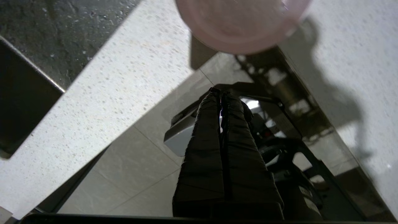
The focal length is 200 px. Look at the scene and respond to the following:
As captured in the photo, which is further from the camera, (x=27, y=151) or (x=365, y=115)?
(x=27, y=151)

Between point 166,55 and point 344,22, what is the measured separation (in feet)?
0.62

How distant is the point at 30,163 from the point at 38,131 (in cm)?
9.9

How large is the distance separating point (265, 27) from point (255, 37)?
14 millimetres

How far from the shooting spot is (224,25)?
0.21 m

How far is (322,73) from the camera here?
0.23m

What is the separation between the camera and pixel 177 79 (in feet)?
0.83

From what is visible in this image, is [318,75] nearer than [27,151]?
Yes

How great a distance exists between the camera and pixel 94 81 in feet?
0.90

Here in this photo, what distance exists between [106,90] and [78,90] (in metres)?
0.04

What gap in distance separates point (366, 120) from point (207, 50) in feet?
0.68

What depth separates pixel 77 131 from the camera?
323mm

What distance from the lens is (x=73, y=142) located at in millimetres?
338

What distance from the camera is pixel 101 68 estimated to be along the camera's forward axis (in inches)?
10.42

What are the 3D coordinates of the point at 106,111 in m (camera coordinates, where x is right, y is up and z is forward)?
(-0.136, 0.005, 0.296)

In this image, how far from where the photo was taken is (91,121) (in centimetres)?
30.8

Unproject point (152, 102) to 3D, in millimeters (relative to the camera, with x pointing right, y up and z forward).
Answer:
(-63, 17, 274)

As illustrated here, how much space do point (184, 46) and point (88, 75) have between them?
0.14m

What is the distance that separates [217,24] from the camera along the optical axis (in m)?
0.21

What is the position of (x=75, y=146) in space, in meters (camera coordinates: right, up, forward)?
(-0.209, -0.054, 0.342)
